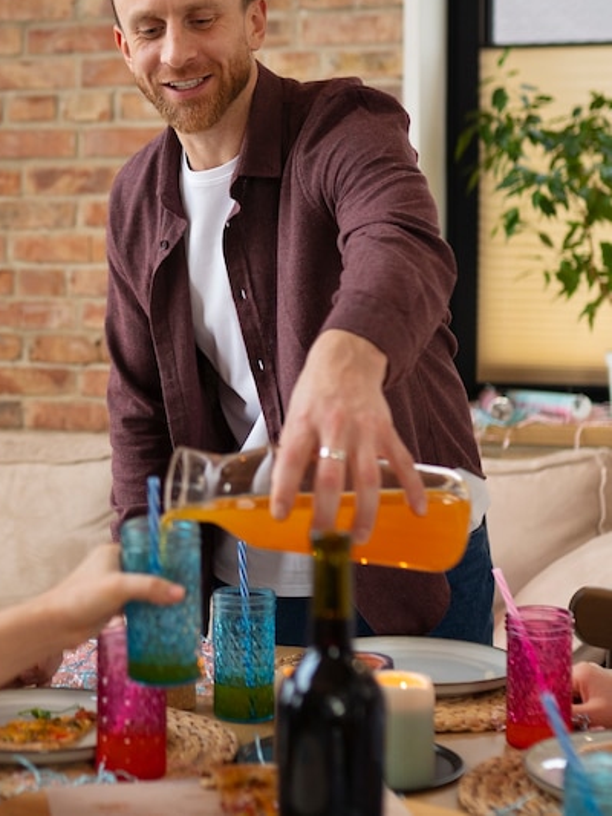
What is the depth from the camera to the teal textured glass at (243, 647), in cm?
146.1
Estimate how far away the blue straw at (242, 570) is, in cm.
148.9
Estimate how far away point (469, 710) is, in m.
1.47
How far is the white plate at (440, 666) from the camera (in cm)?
163.9
